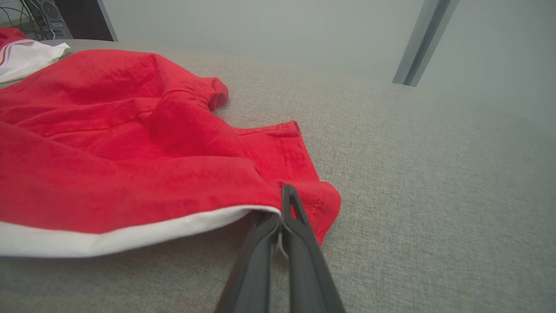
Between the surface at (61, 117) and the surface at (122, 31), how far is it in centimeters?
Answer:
The estimated distance from the surface at (61, 117) to the surface at (122, 31) is 79.1 centimeters.
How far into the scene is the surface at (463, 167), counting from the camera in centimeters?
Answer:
The photo places the surface at (463, 167) at a depth of 18.8 centimeters.
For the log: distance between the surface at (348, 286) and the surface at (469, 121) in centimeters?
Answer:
The 3D distance between the surface at (348, 286) and the surface at (469, 121) comes to 26.4 centimeters.
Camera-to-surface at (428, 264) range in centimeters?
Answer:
The camera is separated from the surface at (428, 264) by 13.0 centimeters.
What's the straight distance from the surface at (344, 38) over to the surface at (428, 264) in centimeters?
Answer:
The surface at (344, 38) and the surface at (428, 264) sit about 58.7 centimeters from each other.
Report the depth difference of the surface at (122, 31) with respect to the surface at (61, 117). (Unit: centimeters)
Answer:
From the camera, the surface at (122, 31) is more distant than the surface at (61, 117) by 54.5 centimeters.
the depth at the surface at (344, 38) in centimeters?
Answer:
Along the camera's viewing axis, the surface at (344, 38) is 54.5 centimeters out.
